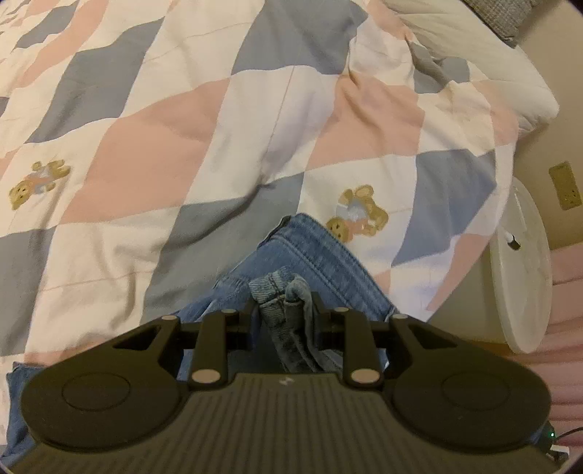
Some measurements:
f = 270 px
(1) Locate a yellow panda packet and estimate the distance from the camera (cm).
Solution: I can't answer that: there isn't a yellow panda packet in the photo.
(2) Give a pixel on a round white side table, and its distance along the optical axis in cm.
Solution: (521, 269), 46.9 cm
